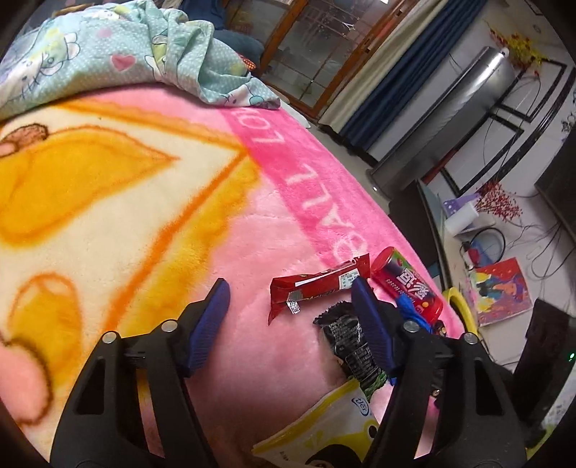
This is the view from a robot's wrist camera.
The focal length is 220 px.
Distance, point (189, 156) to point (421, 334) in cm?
Straight line: 19.2cm.
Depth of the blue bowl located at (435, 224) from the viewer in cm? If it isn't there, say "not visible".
not visible
